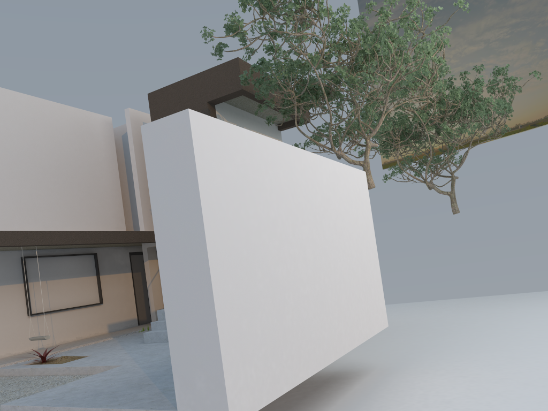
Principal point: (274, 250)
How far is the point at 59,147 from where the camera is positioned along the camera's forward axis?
1148cm

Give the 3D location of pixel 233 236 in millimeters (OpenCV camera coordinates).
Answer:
(-327, -111, 3779)

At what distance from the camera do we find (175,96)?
11.4 metres

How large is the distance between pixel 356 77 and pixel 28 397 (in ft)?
23.0

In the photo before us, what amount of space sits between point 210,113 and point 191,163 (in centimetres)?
797

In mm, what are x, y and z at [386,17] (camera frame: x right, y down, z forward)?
(1831, -3774, 7679)

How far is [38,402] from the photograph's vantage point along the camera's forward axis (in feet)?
15.2

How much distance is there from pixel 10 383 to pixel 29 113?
6.86 metres

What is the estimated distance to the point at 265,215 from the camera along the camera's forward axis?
14.1ft

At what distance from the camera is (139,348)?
25.0 feet

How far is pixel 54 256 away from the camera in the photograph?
10.9 meters

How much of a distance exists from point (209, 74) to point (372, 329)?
7.36 meters

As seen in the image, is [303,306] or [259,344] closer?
[259,344]

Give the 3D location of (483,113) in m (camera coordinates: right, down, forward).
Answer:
(5.51, -3.59, 12.42)

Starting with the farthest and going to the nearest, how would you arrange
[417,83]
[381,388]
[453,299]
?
1. [453,299]
2. [417,83]
3. [381,388]

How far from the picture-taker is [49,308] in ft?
34.9

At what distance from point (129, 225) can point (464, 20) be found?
15365 millimetres

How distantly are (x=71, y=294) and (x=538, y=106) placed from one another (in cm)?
1677

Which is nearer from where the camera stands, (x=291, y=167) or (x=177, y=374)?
(x=177, y=374)

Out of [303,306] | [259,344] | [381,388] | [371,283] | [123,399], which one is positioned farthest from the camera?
[371,283]

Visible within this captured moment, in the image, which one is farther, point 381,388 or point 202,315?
point 381,388

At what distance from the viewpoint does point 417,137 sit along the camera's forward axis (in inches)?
608

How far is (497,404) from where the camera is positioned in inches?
196
